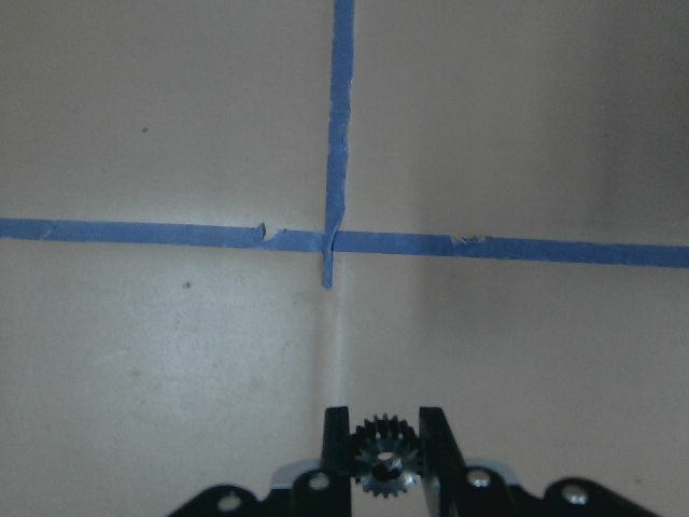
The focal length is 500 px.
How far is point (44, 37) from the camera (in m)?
0.24
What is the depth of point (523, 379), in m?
0.24
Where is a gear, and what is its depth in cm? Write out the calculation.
Pixel: (385, 442)
Endpoints: (385, 415), (388, 495)
Size in the image = sqrt((388 - 385)^2 + (495 - 415)^2) = 80 px
Physical size ≈ 2.3 cm
Distance from the camera = focal length * physical size / size in the image = 500 * 2.3 / 80 = 14.4 cm
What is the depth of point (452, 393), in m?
0.24
